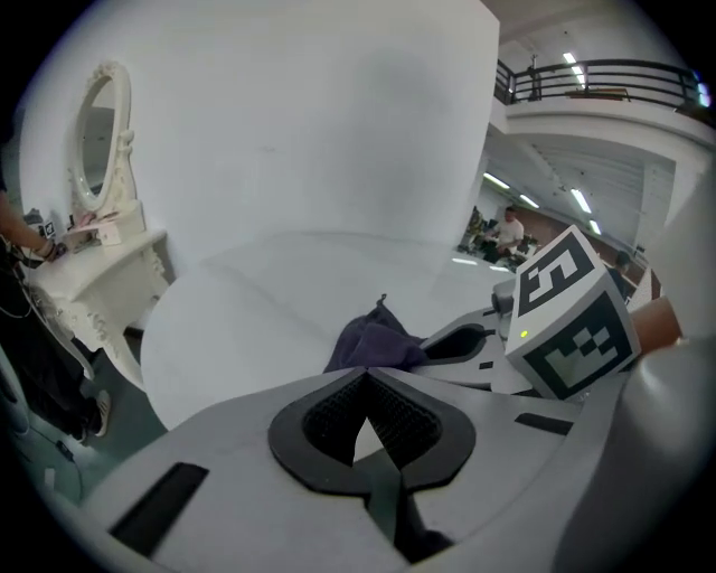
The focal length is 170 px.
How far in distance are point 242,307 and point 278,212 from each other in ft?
1.370

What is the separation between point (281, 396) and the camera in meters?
0.067

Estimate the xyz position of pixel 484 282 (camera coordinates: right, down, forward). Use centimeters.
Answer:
(38.3, -0.7, 47.4)

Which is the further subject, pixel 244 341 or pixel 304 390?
pixel 244 341

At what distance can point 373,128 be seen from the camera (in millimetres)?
424

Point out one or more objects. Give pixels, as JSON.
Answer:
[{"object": "dark grey cloth", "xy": [373, 340]}]

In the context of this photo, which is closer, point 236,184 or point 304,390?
point 304,390

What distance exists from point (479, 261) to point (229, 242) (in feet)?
3.363

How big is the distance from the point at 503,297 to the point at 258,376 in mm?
250

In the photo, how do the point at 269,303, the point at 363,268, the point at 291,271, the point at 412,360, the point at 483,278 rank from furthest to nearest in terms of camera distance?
the point at 483,278 → the point at 363,268 → the point at 291,271 → the point at 269,303 → the point at 412,360

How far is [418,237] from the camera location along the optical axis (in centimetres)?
68.4

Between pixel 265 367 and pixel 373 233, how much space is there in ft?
1.883

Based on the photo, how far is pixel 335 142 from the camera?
17.05 inches

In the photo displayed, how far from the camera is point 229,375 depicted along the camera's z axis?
140 millimetres

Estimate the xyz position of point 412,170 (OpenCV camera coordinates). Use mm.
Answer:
(170, -409, 526)

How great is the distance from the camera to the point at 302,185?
48.6 centimetres

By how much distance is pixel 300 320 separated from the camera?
0.752 ft

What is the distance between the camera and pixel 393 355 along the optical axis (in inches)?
6.28
